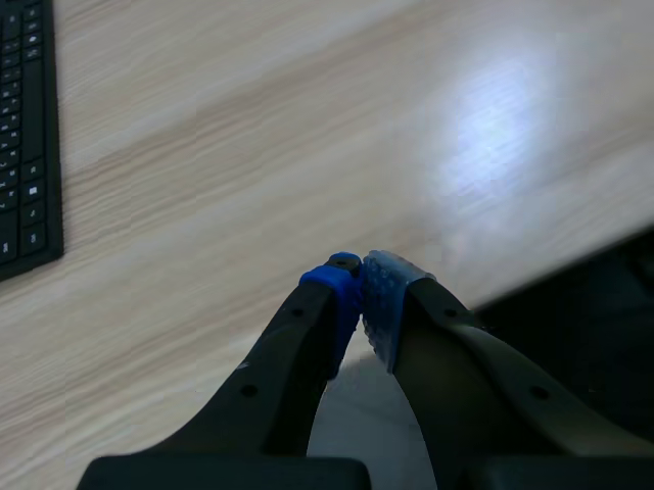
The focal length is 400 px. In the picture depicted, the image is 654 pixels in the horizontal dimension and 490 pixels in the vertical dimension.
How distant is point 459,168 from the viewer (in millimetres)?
222

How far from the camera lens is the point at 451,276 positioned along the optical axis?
201 millimetres

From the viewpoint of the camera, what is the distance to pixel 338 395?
0.198 m

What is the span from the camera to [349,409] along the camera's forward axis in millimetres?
194

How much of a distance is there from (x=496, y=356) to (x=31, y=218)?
30.5 cm

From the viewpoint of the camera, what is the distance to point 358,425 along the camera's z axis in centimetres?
19.1

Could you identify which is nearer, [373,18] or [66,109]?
[373,18]

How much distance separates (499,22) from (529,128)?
83mm

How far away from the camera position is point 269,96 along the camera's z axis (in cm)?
27.5

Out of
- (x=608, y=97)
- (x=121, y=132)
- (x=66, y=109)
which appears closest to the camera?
(x=608, y=97)

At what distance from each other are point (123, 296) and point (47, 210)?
0.301 ft

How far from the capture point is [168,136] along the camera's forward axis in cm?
28.3

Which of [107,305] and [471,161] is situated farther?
[107,305]

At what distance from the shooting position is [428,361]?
91mm

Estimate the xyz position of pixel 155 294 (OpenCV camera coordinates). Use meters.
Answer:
(-0.104, 0.025, 0.238)

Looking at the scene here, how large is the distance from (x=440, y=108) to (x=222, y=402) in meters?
0.223

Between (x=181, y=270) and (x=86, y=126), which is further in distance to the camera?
(x=86, y=126)

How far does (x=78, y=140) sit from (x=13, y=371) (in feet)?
0.559

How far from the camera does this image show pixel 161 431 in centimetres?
20.7

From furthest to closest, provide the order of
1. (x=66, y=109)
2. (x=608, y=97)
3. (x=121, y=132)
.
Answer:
(x=66, y=109), (x=121, y=132), (x=608, y=97)

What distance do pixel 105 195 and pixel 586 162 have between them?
0.973 feet

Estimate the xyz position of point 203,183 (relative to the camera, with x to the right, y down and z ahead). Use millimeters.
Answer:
(-82, -45, 260)

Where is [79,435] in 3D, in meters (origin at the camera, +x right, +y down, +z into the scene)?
(-0.137, 0.100, 0.217)
